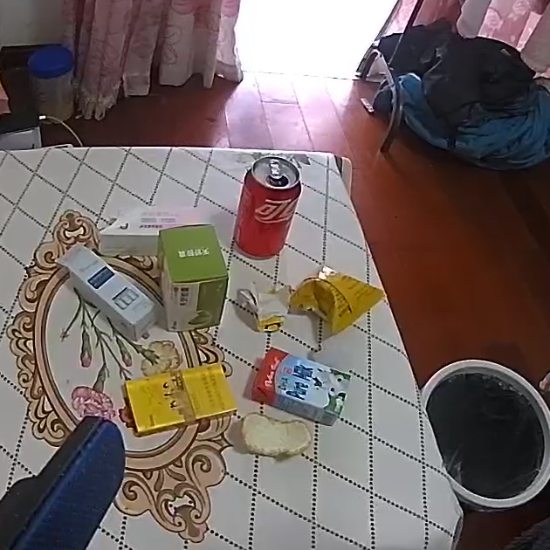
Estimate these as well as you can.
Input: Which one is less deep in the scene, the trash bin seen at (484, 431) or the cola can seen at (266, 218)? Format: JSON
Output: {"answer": "cola can"}
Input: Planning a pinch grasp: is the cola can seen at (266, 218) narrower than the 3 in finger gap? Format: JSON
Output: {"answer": true}
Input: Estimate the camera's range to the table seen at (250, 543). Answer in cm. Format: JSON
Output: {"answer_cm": 41.7}
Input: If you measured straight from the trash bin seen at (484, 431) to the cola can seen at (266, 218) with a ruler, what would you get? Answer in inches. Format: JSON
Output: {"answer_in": 22.4}
